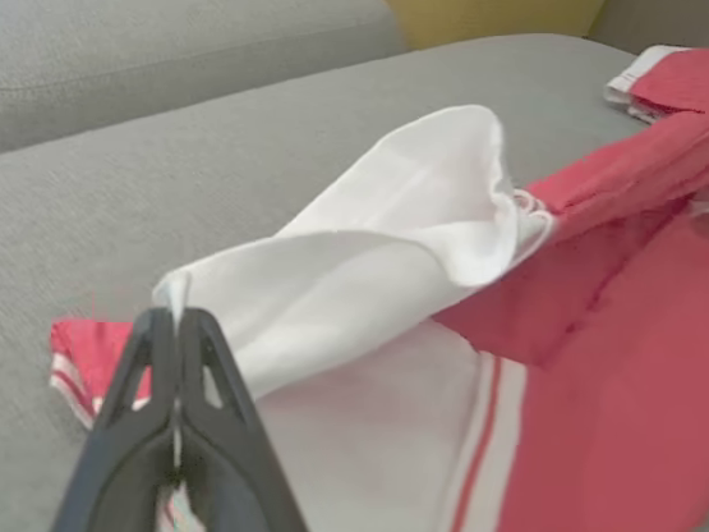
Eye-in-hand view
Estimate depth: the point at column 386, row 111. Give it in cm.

44.2 cm

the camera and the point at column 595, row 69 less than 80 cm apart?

yes

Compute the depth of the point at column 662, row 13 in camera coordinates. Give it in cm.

93.7 cm

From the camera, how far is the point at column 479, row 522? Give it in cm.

21.6 cm

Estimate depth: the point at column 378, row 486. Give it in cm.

21.5 cm

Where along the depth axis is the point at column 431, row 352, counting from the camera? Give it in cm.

25.7 cm

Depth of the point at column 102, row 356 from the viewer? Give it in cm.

19.7 cm

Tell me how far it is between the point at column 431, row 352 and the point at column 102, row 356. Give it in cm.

12.6 cm

